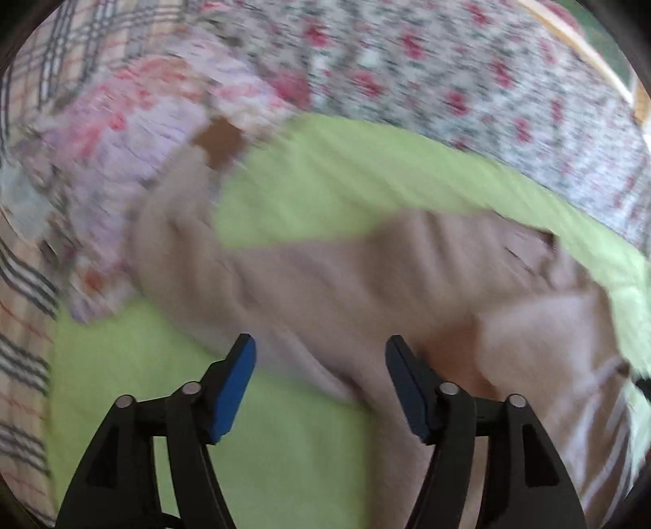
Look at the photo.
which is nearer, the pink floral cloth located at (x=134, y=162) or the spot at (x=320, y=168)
the pink floral cloth located at (x=134, y=162)
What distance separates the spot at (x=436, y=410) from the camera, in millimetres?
63 mm
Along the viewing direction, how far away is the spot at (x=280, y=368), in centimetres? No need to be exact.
16 cm
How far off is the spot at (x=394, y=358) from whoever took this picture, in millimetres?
96 mm
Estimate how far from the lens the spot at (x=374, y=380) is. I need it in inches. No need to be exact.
6 in
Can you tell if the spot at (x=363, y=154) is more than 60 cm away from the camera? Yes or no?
no
